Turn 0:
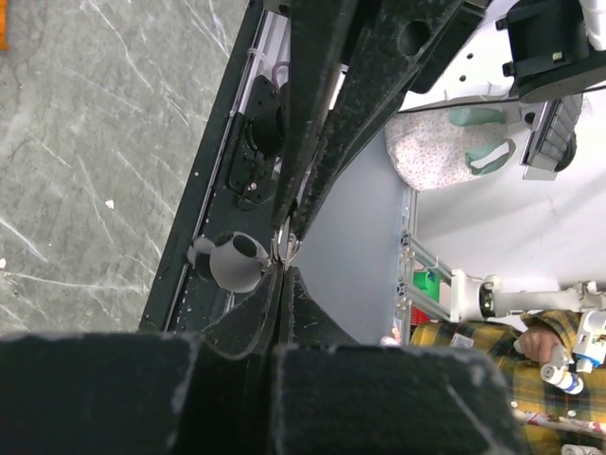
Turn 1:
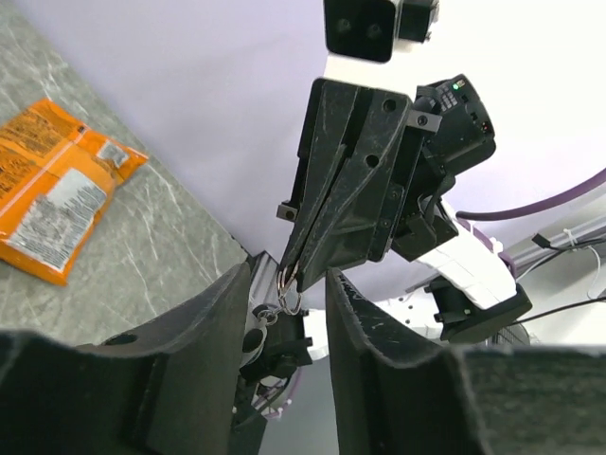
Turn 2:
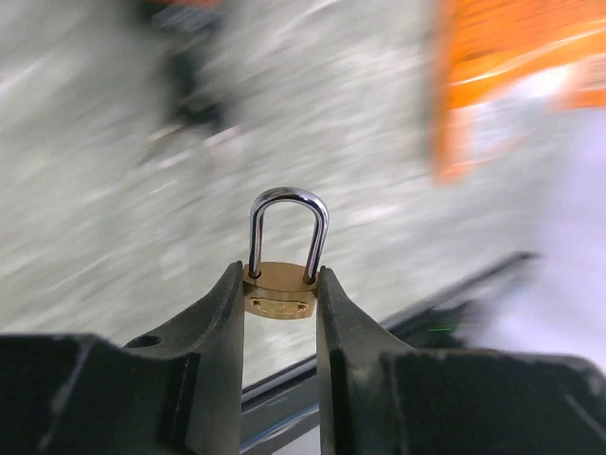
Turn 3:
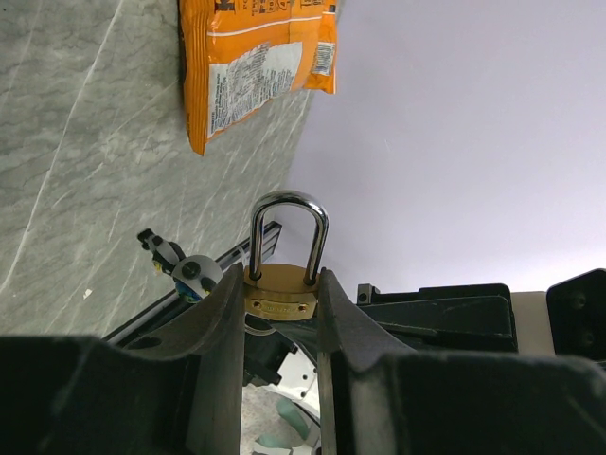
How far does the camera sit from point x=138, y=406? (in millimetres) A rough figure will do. Roughly 48 mm.
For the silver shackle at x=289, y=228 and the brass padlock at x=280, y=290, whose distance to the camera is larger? The silver shackle.
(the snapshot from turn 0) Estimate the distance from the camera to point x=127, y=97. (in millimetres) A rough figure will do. Roughly 415 mm.
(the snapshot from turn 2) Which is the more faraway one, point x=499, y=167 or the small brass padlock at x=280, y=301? Point x=499, y=167.
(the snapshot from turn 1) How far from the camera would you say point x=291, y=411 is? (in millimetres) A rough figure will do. Roughly 664 mm.
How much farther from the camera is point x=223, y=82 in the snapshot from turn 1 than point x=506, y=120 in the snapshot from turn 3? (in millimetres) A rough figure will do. 105 mm.
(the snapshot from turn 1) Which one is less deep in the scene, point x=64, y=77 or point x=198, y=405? Point x=198, y=405.
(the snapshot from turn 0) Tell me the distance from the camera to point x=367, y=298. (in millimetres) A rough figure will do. Roughly 737 mm.
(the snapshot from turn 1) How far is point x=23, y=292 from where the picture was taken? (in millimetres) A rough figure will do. Roughly 419 mm.
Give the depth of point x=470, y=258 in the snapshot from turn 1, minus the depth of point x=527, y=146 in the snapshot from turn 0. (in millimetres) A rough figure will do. -157 mm.
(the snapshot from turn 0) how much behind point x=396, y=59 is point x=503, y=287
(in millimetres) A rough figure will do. Roughly 907 mm.
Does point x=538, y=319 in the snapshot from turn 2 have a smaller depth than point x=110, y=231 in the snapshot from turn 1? No.
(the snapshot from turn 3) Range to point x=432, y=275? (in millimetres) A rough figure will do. Roughly 703 mm.
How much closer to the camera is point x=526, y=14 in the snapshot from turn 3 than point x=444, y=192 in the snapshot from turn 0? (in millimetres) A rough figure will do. 810 mm.
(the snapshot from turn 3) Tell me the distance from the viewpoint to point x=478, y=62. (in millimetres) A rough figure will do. Roughly 560 mm.
